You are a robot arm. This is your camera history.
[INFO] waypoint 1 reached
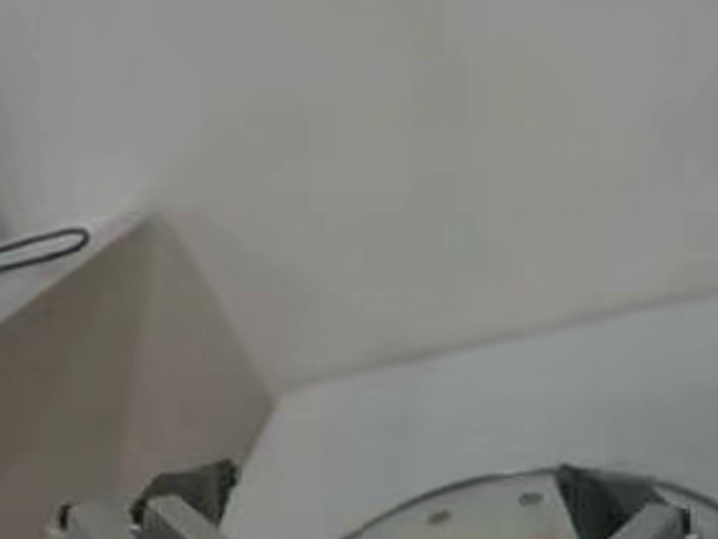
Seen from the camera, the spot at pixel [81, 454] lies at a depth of 0.833 m.
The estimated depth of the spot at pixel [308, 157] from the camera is 0.692 m.
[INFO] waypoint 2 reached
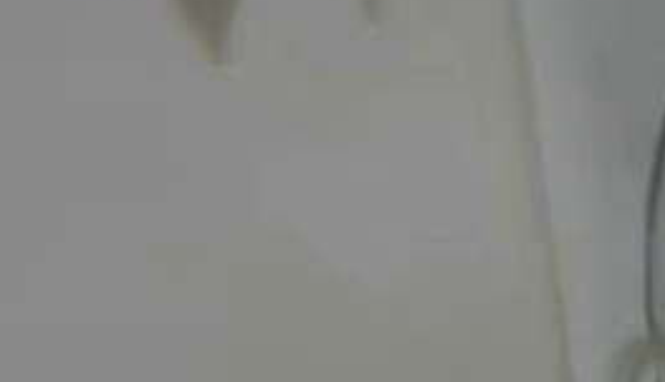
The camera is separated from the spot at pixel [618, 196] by 0.441 m.
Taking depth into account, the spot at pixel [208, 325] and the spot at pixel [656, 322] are 0.343 m apart.
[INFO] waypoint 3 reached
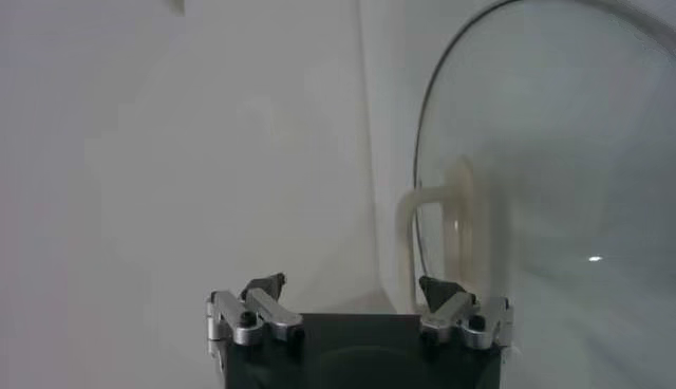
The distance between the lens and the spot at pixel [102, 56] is 0.477 m.
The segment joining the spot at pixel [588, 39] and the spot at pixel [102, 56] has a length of 0.561 m.
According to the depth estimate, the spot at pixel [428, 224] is 0.328 m from the camera.
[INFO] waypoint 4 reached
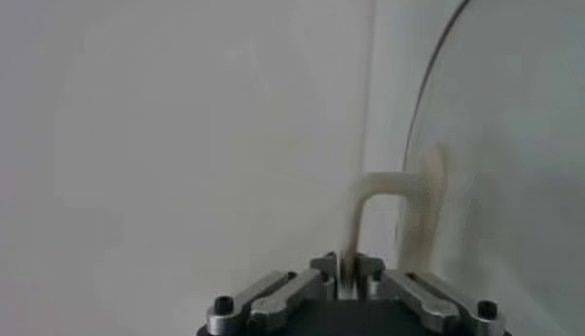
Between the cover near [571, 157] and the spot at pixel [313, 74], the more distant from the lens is the spot at pixel [313, 74].
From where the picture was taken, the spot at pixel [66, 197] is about 0.560 m away.
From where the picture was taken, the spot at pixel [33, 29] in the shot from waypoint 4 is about 0.496 m away.
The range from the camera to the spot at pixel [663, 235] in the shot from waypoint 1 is 0.655 m.
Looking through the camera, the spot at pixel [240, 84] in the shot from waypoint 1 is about 0.684 m away.
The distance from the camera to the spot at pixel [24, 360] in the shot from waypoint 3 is 0.576 m.
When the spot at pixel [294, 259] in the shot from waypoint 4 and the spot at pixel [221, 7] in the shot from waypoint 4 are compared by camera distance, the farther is the spot at pixel [294, 259] in the shot from waypoint 4.
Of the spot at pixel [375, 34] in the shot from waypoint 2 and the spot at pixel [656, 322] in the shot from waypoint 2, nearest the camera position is the spot at pixel [656, 322] in the shot from waypoint 2.
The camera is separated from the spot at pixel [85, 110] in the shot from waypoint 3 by 0.491 m.
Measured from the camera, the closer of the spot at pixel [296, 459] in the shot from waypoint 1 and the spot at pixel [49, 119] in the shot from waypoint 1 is the spot at pixel [296, 459] in the shot from waypoint 1.
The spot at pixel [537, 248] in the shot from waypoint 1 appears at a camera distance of 0.679 m.
